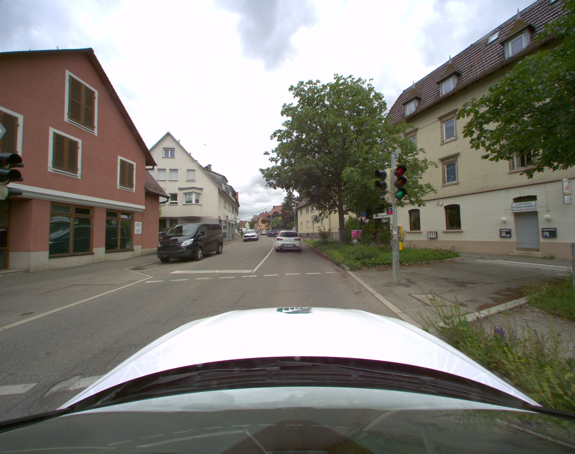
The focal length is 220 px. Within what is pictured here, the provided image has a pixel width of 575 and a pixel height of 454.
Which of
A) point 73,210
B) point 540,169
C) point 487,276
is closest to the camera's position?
point 540,169

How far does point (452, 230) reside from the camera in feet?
53.0

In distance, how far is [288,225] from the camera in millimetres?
57880

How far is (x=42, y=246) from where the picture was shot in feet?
26.7

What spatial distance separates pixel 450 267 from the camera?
8231 mm

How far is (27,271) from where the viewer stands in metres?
7.75

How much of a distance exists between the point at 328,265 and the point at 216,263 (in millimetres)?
5002

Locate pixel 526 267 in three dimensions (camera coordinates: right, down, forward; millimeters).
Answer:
(9279, 1613, 8478)

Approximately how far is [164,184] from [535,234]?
31.4 metres

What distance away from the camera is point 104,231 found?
1070 centimetres

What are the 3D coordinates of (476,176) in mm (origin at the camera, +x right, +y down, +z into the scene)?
(12715, -3352, 14794)

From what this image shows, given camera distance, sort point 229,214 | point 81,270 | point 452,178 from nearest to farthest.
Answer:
point 81,270 < point 452,178 < point 229,214

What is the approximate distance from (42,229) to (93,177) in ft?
9.70

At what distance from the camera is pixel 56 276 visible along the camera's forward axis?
721cm

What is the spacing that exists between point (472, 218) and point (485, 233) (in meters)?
1.27

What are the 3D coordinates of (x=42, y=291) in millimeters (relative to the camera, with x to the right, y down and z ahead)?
(-6259, 1633, 5417)

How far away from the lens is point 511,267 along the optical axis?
27.3 ft

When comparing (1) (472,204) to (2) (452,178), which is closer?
(1) (472,204)

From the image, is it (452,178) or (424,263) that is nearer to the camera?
(424,263)

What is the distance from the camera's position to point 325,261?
31.7 feet

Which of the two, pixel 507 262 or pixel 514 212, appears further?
pixel 514 212

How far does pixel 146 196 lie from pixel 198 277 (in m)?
9.96

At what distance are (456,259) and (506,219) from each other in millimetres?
6444
